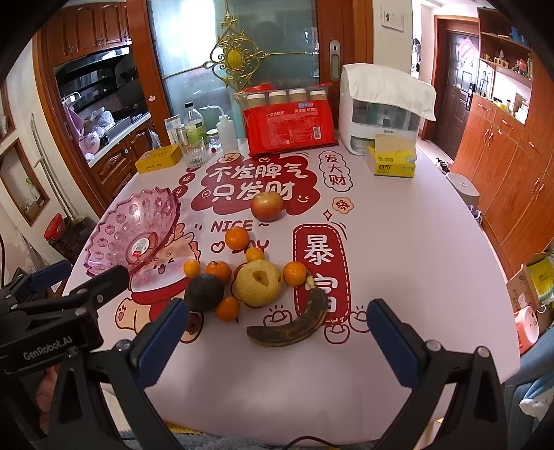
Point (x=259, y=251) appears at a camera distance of 37.0 centimetres.
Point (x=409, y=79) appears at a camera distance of 39.5 centimetres.
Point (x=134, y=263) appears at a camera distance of 39.7 centimetres.
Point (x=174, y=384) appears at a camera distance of 24.2 centimetres.
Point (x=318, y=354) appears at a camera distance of 27.1 centimetres.
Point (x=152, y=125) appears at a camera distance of 159.5 centimetres.
